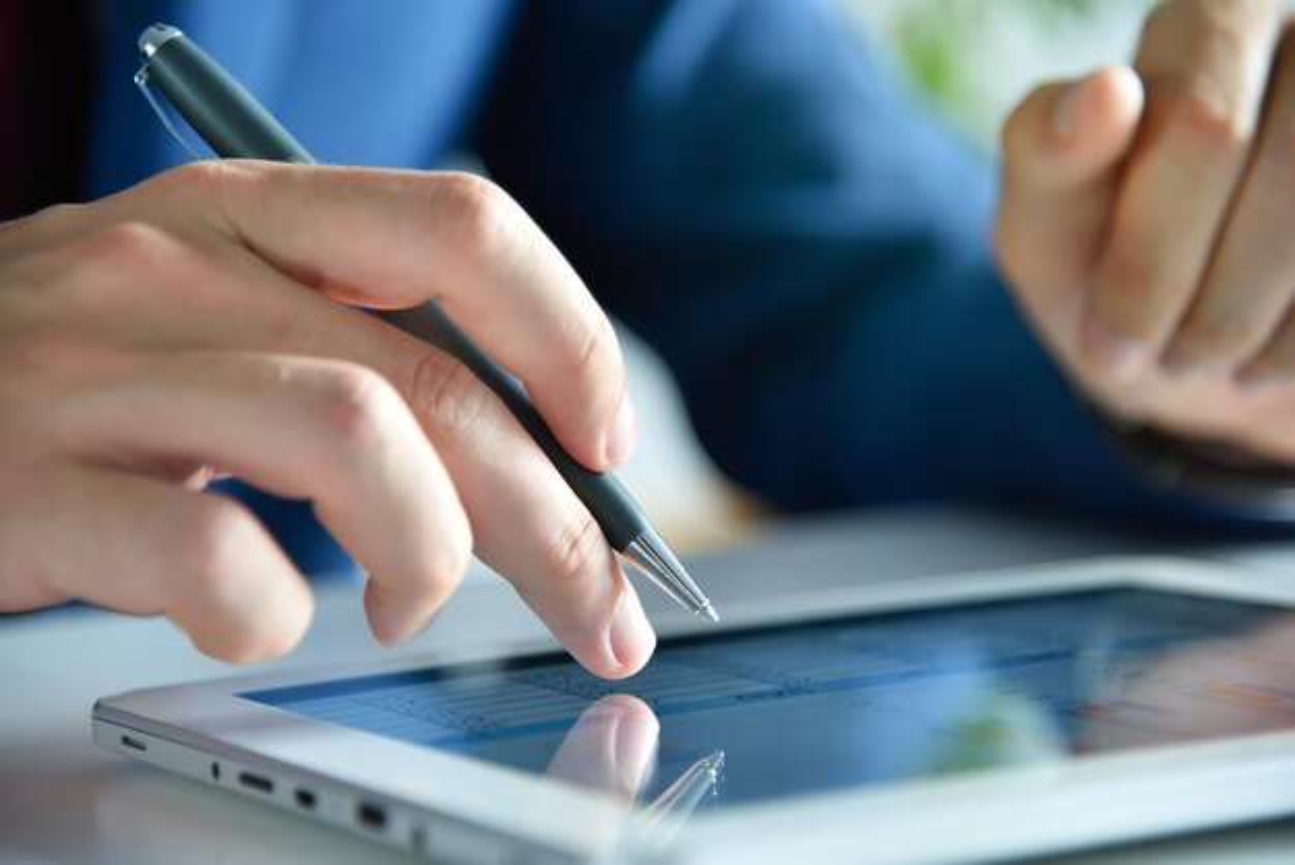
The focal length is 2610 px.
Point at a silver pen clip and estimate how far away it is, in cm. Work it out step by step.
Pixel: (162, 112)
Edge pixels: (135, 73), (195, 158)
Size in the image = √((195 − 135)² + (158 − 73)²) = 104 px
Actual size ≈ 1.7 cm
Depth = focal length × actual size ÷ size in the image = 2610 × 1.7 ÷ 104 = 42.7 cm
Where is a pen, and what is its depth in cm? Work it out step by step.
Pixel: (429, 319)
Edge pixels: (143, 34), (718, 617)
Size in the image = √((718 − 143)² + (617 − 34)²) = 819 px
Actual size ≈ 13.5 cm
Depth = focal length × actual size ÷ size in the image = 2610 × 13.5 ÷ 819 = 43.0 cm
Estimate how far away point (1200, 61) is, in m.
0.568
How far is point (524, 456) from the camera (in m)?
0.395
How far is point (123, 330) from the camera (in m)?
0.390
